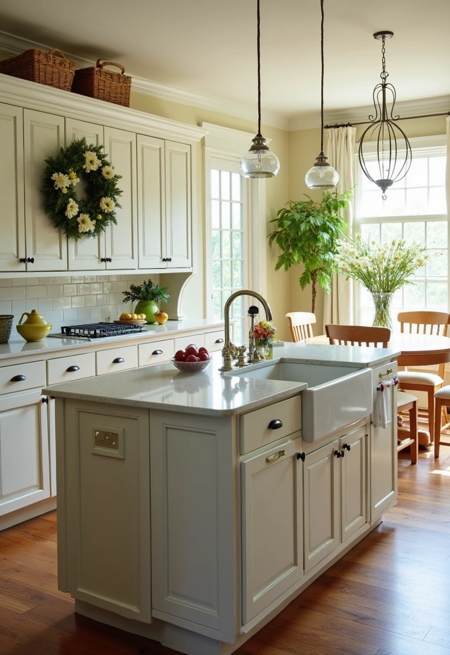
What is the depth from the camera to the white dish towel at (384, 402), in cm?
339.6
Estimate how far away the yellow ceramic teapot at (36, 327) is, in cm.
398.0
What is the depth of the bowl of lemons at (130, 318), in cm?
470.3
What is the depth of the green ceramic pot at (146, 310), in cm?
499.2
